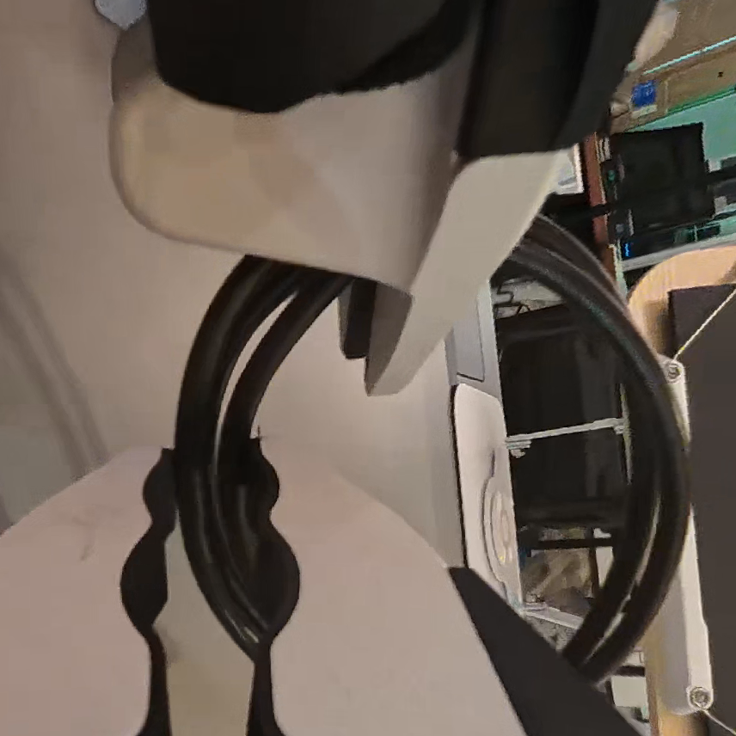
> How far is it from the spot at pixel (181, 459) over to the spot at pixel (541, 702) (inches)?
It's about 3.0 in.
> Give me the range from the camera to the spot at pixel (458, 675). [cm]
7.7 cm from the camera.
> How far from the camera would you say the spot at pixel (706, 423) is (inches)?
I'd say 18.3 in.
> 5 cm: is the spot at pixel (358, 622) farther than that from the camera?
Yes.
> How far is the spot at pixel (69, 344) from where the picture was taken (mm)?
Close to 180 mm.
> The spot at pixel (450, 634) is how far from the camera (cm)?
I'd say 8.3 cm.
